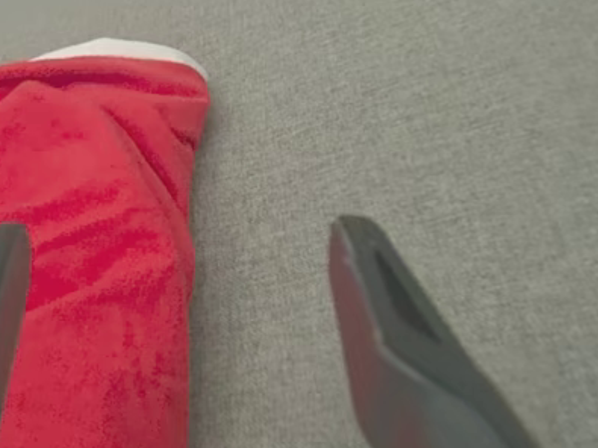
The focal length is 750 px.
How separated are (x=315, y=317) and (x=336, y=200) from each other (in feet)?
0.114

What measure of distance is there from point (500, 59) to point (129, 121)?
10.2 cm

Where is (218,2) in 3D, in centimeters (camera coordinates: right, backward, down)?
(-3.1, -28.5, -8.6)

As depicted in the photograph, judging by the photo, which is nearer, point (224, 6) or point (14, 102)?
point (14, 102)

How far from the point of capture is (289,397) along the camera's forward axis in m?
0.170

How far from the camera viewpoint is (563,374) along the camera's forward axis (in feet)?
0.510

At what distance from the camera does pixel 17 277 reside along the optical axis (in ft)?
0.307

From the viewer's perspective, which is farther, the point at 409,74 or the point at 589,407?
the point at 409,74

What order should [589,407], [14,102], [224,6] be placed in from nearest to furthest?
1. [589,407]
2. [14,102]
3. [224,6]

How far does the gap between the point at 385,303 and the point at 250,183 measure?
12.6cm

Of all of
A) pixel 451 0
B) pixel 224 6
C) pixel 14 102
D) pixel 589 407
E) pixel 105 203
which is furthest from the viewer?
pixel 224 6

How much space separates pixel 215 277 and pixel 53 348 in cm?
5.5

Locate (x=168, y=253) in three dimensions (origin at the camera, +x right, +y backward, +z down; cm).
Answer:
(-3.0, -17.1, 0.7)

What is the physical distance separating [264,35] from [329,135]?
63mm

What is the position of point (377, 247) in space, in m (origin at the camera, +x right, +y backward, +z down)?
(0.010, -0.099, 0.003)

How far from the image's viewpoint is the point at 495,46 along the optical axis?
0.216 metres

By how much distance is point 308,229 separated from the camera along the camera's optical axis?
0.197 m

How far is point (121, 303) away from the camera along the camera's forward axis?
0.160 meters

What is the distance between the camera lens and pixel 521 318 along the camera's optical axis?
165 millimetres

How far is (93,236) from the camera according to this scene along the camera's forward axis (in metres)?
0.171

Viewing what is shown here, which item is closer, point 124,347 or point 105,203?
point 124,347

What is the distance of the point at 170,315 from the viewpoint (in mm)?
165

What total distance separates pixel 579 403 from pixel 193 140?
122 mm
